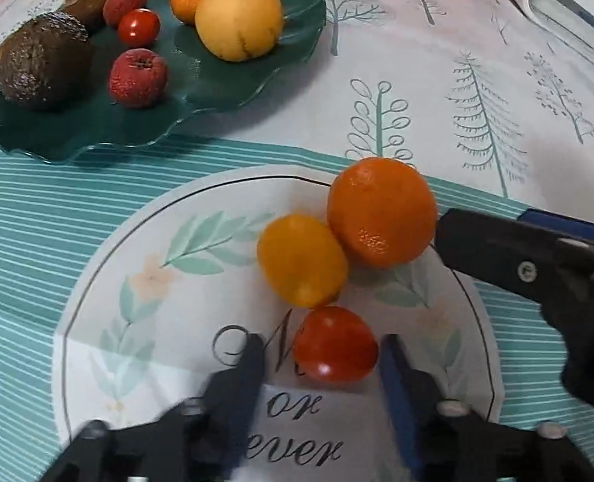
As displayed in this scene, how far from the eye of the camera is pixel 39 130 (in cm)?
14.4

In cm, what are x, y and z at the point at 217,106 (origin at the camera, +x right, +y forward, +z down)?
(-3.6, 14.3, -6.1)

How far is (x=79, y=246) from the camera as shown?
0.136m

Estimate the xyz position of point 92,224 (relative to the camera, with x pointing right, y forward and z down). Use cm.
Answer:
(-9.7, 14.1, -0.9)

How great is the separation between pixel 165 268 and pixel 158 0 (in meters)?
0.224

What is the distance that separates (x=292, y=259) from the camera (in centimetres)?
11.8

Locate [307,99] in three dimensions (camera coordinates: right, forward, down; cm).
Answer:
(0.5, 18.1, -8.0)

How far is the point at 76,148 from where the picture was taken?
0.131 metres

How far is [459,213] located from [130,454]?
4.37 inches

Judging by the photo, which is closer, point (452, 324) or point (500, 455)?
point (500, 455)

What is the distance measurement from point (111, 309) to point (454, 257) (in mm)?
133

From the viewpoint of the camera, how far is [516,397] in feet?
0.416

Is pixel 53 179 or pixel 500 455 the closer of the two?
pixel 500 455

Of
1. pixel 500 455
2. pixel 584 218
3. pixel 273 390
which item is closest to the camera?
pixel 500 455

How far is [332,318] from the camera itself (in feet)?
0.380

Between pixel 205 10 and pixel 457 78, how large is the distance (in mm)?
178

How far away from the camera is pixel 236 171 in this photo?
158 mm

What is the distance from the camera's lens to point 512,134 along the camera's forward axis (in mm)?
194

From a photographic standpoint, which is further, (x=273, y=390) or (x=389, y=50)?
(x=389, y=50)

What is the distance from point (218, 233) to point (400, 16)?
0.243 meters

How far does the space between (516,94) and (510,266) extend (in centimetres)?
22.8

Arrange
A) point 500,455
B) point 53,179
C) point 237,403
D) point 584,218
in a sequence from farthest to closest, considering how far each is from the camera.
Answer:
point 584,218
point 53,179
point 237,403
point 500,455

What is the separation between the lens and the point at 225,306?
133 mm
